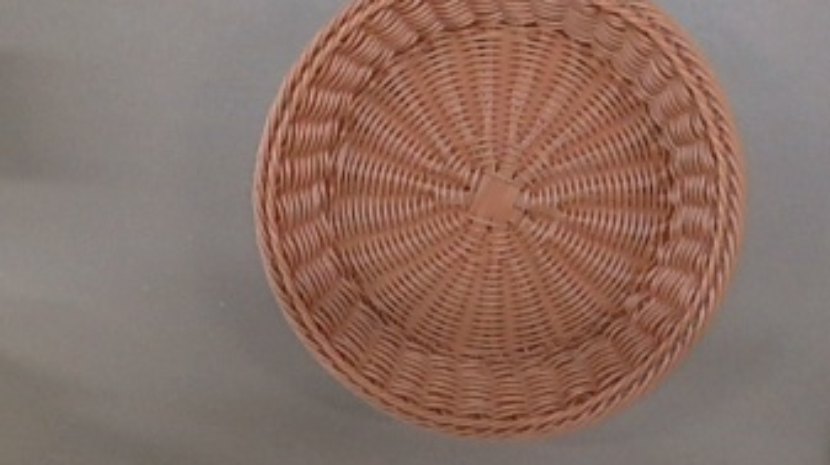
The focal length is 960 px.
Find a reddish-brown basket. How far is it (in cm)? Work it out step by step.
Location: (501, 185)
Opposite edges: (257, 194), (742, 194)
Span in pixels = 742 - 257 = 485 px
Actual span ≈ 29.0 cm
Depth = focal length * actual span / span in pixels = 960 * 29.0 / 485 = 57.4 cm
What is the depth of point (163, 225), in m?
0.650
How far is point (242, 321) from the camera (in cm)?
65.9
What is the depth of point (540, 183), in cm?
61.1
